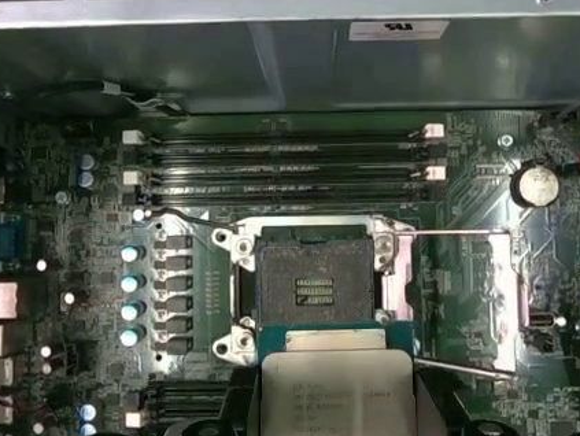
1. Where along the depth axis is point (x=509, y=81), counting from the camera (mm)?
229mm
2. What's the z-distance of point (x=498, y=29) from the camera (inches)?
6.4in
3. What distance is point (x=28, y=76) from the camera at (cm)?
21.3cm
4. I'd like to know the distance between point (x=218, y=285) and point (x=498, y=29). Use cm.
17.9cm
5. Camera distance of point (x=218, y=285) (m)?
0.279m
